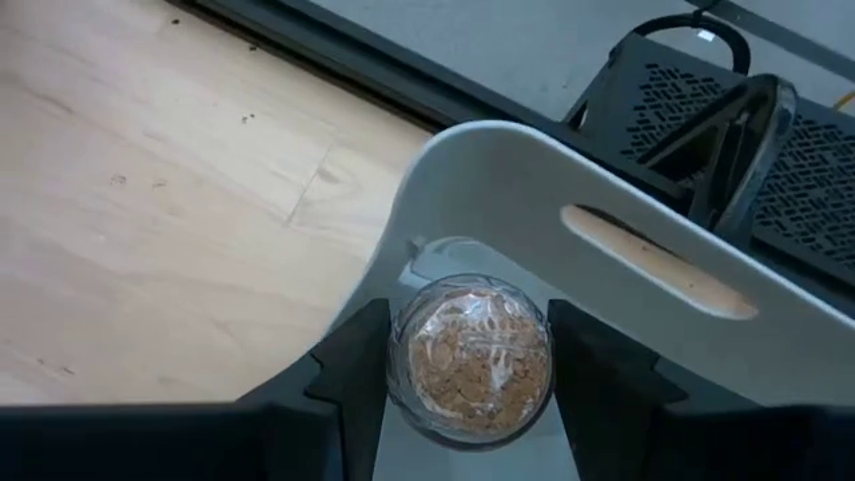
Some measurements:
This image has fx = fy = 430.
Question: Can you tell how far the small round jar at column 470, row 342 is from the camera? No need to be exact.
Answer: Approximately 9 cm.

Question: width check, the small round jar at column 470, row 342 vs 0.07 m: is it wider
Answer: no

